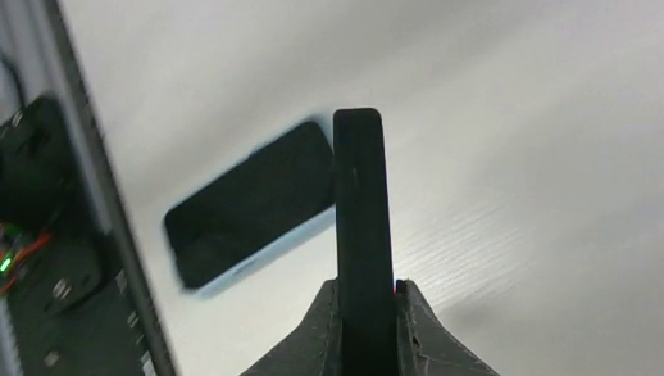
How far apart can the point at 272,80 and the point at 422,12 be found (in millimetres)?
121

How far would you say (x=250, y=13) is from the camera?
0.457m

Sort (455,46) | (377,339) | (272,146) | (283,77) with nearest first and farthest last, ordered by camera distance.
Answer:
(377,339) → (455,46) → (272,146) → (283,77)

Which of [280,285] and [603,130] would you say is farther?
[280,285]

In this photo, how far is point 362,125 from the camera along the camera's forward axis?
0.434ft

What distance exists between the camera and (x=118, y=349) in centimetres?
41.5

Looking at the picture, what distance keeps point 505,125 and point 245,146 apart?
19.0 cm

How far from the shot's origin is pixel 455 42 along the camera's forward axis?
0.373 m

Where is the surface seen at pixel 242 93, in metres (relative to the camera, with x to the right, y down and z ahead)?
(-0.067, -0.072, 0.437)

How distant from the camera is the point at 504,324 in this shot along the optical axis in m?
0.308

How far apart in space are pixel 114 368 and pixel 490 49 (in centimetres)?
34.8

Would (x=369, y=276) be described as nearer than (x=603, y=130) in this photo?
Yes

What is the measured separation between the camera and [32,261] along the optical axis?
466 mm

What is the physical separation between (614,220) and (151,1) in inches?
16.47

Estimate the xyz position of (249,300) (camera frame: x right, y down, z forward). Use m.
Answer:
(-0.056, 0.078, 0.384)

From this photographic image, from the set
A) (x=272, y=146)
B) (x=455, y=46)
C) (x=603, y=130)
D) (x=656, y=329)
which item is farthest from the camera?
(x=272, y=146)

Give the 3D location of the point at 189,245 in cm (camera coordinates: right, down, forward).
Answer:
(-10.1, 4.2, 40.5)

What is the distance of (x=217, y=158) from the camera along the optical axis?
16.94 inches

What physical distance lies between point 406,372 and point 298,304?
28.6cm

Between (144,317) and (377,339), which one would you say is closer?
(377,339)

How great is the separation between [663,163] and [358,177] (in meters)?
0.248

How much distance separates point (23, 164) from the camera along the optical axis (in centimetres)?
44.5

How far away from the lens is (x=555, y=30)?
1.135 feet
